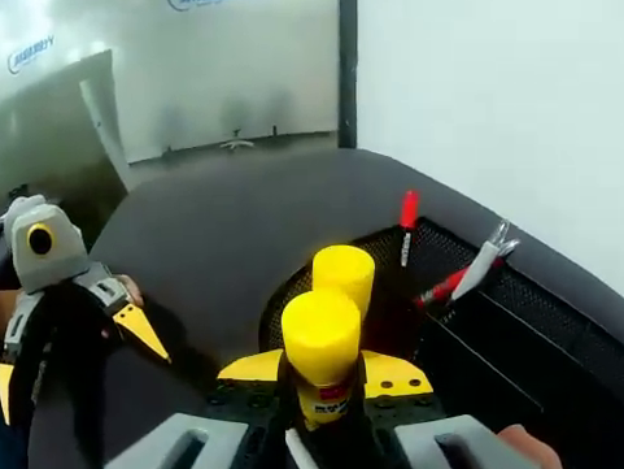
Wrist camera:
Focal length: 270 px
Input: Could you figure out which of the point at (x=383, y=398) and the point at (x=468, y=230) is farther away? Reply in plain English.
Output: The point at (x=468, y=230), it's more distant.
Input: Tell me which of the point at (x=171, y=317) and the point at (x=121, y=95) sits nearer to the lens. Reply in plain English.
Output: The point at (x=171, y=317) is in front.
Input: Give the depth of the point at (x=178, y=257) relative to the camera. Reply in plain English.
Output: Around 0.334m.
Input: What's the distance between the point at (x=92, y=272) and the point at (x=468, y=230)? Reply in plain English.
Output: Somewhere around 0.479m.
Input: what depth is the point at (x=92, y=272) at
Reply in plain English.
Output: I'd say 0.187m.
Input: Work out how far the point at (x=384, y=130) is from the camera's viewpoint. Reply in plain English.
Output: Approximately 0.719m.
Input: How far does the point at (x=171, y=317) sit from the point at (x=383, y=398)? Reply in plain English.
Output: My estimate is 0.237m.
